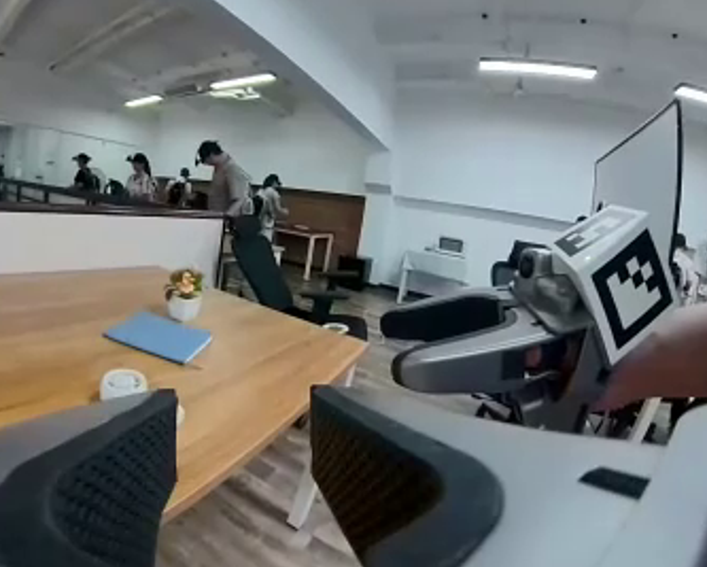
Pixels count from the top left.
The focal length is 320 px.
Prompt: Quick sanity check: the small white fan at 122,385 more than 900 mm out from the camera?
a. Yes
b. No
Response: b.

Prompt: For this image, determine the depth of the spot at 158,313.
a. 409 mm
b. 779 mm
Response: b.

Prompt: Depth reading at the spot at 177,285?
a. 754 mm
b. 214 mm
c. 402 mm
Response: a.

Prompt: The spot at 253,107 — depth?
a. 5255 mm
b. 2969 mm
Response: a.

